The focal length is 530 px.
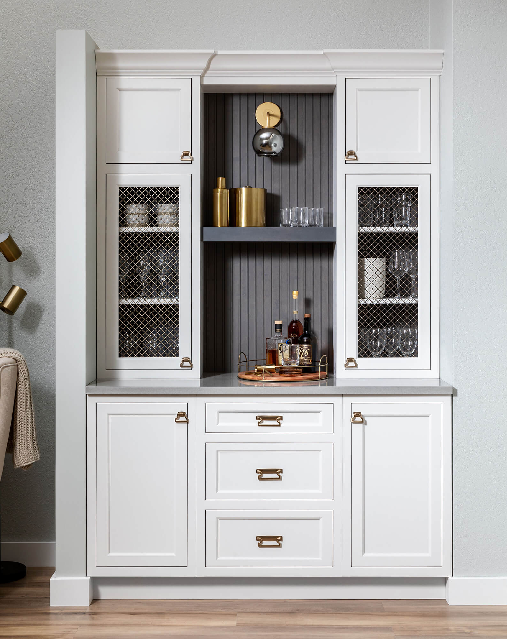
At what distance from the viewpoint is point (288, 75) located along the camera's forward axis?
7.88ft

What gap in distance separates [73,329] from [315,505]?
4.06 feet

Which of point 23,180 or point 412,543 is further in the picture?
point 23,180

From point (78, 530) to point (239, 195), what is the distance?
1.62m

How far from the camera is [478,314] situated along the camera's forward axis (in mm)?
2221

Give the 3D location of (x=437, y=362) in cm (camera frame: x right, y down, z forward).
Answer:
(82, 19, 237)

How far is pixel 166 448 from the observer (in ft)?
7.24

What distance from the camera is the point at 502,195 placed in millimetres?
2207

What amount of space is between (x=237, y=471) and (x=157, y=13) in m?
2.19

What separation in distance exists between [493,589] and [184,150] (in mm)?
2294

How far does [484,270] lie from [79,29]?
2.08 meters

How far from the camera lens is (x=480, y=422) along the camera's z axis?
7.26 feet

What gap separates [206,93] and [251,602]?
232cm

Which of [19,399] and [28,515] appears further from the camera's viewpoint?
[28,515]

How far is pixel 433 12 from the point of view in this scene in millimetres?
2486

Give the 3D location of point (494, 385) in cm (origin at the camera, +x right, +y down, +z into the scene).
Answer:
(101, 28, 222)

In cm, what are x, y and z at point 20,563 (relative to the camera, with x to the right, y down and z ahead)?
(-113, 119, 258)

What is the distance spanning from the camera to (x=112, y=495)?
2.20 m

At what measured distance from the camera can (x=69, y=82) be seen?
2160 millimetres

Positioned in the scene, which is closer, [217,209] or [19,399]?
[19,399]

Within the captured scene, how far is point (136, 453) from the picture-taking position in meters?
2.21
